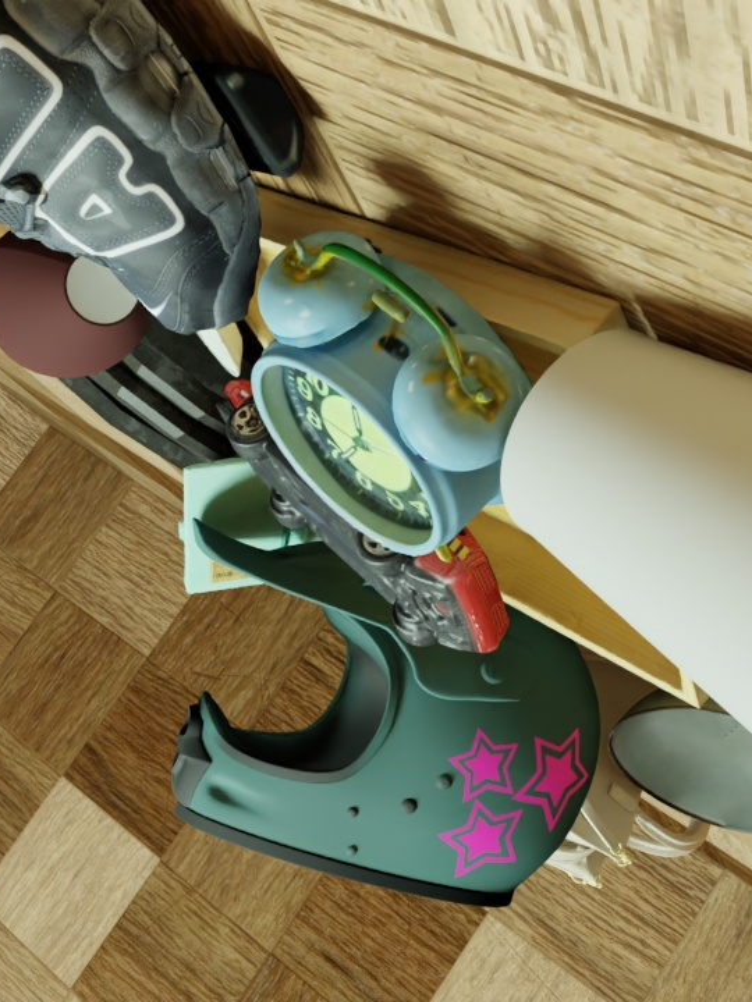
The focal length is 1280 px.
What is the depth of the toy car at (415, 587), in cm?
64.1
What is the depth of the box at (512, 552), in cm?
60.4
